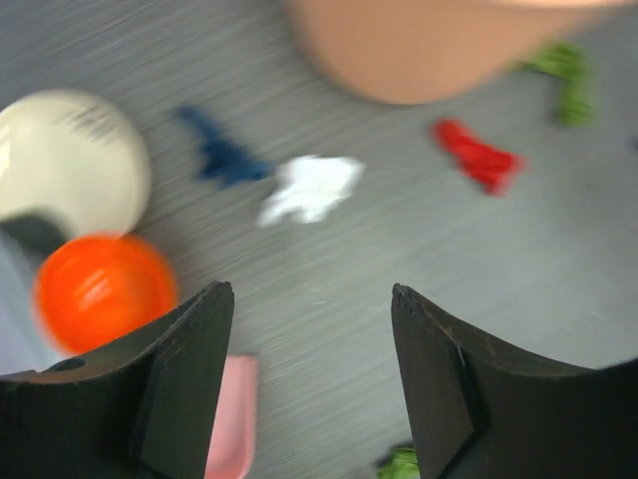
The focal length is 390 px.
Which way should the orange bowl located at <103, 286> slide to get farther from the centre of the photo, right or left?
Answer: Left.
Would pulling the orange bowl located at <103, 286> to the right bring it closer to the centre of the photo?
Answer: Yes.
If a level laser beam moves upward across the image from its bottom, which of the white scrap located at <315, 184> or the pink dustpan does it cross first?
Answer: The pink dustpan.
